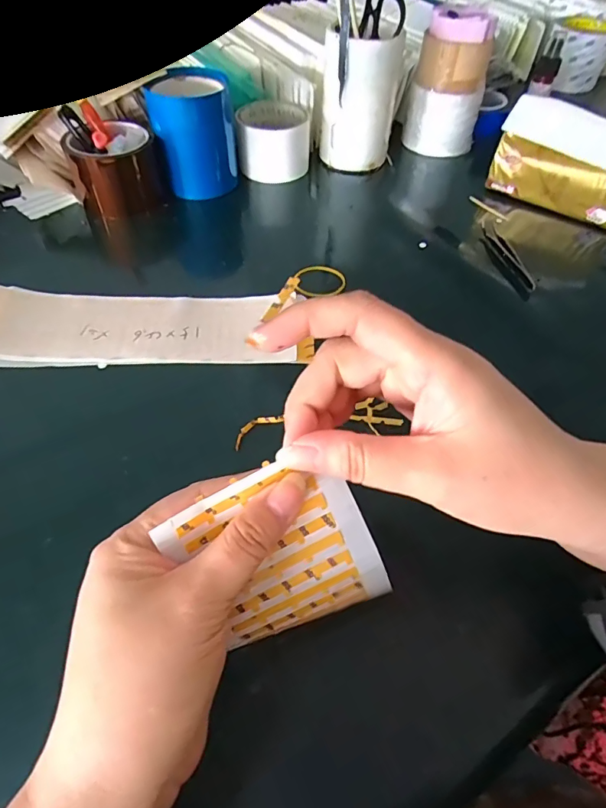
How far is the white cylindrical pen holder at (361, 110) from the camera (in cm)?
53.5
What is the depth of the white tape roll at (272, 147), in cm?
55.6
